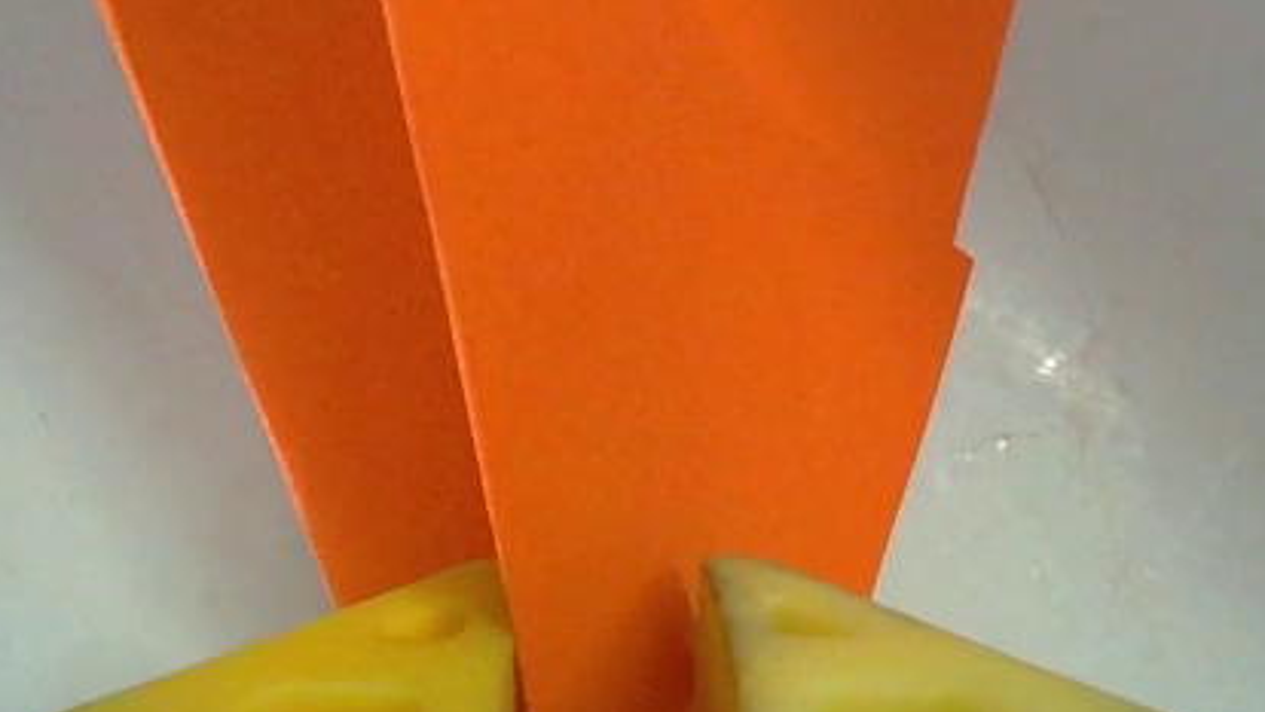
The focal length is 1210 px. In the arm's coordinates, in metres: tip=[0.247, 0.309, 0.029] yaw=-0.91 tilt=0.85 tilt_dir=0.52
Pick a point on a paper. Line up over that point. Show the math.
Paper: pixel (676, 71)
Spot straight below the gripper: (622, 621)
Offset right in the picture ≈ 0.006 m
Offset up in the picture ≈ 0.052 m
Picture right, in the arm's axes = (cos(yaw), sin(yaw)) = (cos(-0.91), sin(-0.91)) = (0.614, -0.790)
Picture up, in the arm's axes = (-sin(yaw), cos(yaw)) = (0.790, 0.614)
Move = offset right × picture right + offset up × picture up = 0.006 × (0.614, -0.790) + 0.052 × (0.790, 0.614) = (0.045, 0.027) m
New position = tip + move = (0.247, 0.309) + (0.045, 0.027) = (0.292, 0.336) m
Distance to move = √(0.045² + 0.027²) = 0.052 m
Lined up to begin with (within 0.02 m)? 0.052 ≥ 0.02, so no
